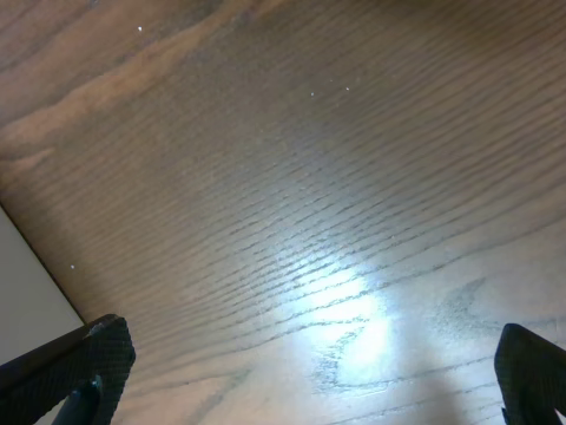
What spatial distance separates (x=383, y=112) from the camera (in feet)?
0.631

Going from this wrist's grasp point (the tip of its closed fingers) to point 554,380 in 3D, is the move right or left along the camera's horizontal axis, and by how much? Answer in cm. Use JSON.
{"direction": "right", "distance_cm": 4.6}

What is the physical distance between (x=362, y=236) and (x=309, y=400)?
0.415 ft

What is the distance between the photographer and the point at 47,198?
242 millimetres

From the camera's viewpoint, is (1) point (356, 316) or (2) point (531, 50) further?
(1) point (356, 316)

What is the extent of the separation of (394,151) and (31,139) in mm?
207

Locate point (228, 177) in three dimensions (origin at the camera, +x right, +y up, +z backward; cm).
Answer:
(-3.0, 2.0, -21.8)

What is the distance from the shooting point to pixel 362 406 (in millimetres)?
255

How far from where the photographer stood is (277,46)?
19.1cm

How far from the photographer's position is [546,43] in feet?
0.556

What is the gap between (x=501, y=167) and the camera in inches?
7.50

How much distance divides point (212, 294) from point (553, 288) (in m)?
0.202

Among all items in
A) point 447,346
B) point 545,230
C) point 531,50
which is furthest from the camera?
point 447,346

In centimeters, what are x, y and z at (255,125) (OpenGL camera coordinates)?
(-1.4, 4.6, -20.6)

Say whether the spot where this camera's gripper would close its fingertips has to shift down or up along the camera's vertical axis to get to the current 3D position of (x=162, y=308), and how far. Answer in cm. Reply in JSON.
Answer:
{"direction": "down", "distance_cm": 2.8}

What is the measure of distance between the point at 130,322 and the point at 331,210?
0.158 meters

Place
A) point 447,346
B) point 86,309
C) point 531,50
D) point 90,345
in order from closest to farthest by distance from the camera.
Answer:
point 90,345 < point 531,50 < point 447,346 < point 86,309

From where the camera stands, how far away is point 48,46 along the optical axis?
8.26 inches

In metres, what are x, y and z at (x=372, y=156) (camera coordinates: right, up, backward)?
(0.048, 0.030, -0.201)

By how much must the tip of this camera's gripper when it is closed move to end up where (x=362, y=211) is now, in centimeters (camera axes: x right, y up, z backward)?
(3.9, 3.5, -11.7)

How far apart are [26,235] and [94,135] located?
8.7cm

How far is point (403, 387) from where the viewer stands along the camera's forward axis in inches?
9.65

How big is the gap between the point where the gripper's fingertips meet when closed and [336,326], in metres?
0.151

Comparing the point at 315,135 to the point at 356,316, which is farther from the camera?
the point at 356,316

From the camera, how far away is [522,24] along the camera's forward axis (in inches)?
6.64

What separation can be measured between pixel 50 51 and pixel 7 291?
0.137 meters

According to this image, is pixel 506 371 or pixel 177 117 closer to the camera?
pixel 506 371
